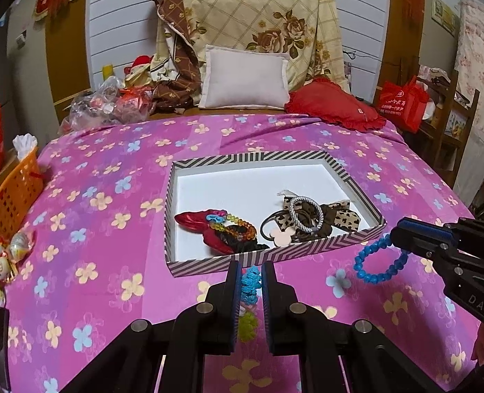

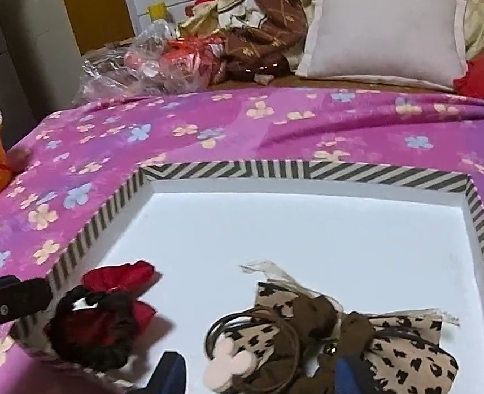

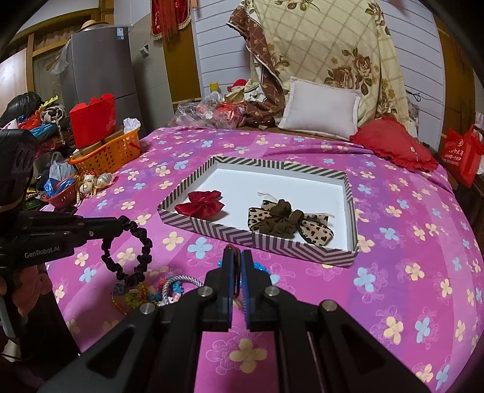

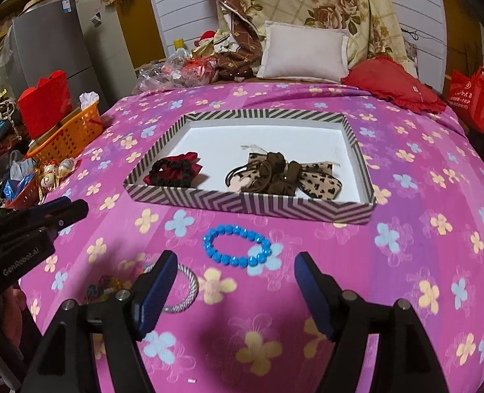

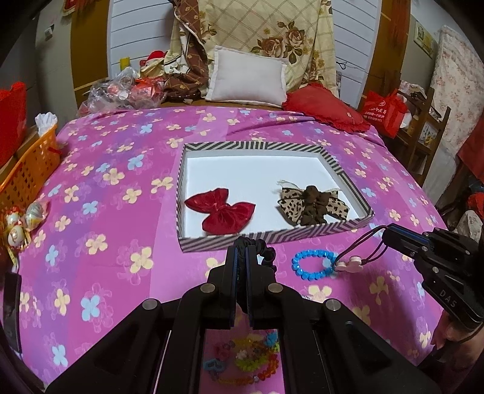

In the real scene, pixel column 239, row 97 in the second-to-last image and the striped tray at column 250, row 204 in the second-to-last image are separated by 42 cm, point to point.
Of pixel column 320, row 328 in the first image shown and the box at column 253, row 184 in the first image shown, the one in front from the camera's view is pixel column 320, row 328 in the first image shown.
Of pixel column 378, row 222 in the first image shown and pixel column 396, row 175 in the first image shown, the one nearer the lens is pixel column 378, row 222 in the first image shown.
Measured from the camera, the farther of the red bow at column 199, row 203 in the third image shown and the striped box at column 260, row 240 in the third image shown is the red bow.
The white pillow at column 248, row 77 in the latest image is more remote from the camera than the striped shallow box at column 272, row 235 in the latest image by 53 cm.
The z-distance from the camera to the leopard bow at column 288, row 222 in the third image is 26 cm.
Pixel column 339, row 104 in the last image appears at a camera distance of 68 cm.
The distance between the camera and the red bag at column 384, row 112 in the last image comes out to 83 cm.
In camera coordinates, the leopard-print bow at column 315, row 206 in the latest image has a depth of 28 cm.
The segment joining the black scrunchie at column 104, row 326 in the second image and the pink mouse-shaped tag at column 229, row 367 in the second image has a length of 8 cm.
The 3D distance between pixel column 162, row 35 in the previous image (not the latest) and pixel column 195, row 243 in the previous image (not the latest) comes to 140 cm.
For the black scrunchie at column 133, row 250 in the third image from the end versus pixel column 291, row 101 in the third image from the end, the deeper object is pixel column 291, row 101 in the third image from the end.
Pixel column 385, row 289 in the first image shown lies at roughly 23 cm from the camera.
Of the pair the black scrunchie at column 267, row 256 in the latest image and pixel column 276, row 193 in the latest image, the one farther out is pixel column 276, row 193 in the latest image.
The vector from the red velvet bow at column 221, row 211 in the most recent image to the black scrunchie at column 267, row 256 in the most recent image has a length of 13 cm.
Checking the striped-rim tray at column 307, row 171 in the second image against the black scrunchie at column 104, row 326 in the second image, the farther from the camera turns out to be the striped-rim tray.
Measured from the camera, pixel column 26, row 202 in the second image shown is 48 cm away.
